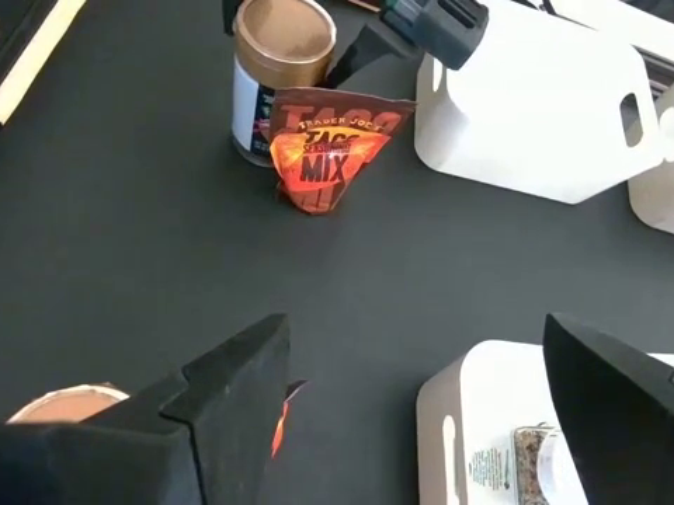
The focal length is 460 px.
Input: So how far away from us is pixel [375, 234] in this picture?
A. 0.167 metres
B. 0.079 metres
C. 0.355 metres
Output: C. 0.355 metres
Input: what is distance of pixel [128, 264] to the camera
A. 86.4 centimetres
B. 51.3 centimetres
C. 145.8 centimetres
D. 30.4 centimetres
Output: D. 30.4 centimetres
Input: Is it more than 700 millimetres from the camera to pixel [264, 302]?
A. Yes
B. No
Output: B. No
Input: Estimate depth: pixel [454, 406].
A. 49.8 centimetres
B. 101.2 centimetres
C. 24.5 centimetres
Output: C. 24.5 centimetres
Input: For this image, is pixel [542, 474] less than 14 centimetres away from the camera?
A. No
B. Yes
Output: A. No
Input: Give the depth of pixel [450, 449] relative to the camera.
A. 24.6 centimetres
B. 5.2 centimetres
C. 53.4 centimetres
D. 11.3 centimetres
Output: A. 24.6 centimetres
